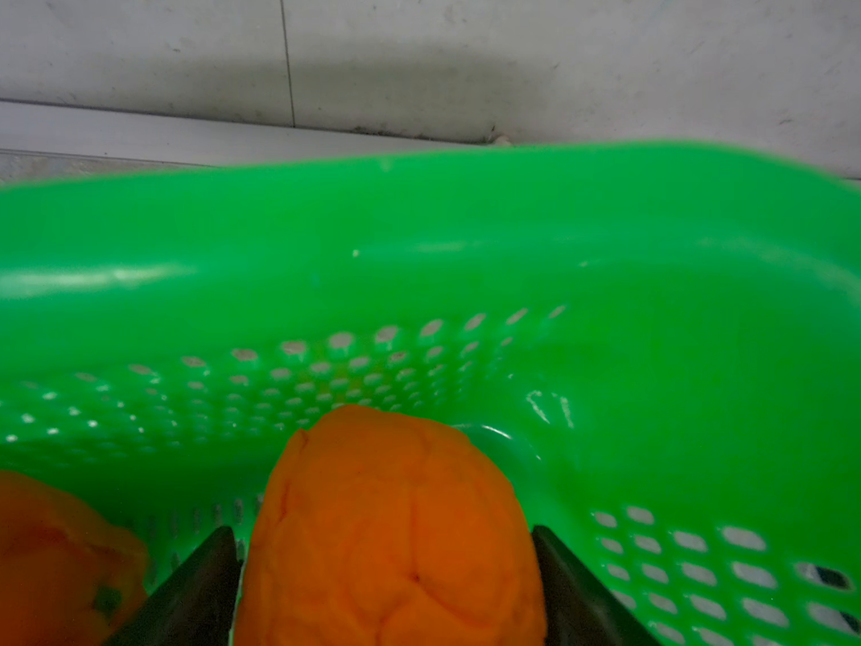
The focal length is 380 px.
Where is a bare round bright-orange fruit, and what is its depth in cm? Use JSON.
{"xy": [394, 556], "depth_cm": 6.6}
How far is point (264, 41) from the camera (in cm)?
13.9
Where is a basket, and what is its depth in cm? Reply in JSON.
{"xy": [649, 270], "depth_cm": 5.5}
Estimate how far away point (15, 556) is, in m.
0.075
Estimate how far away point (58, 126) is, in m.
0.148
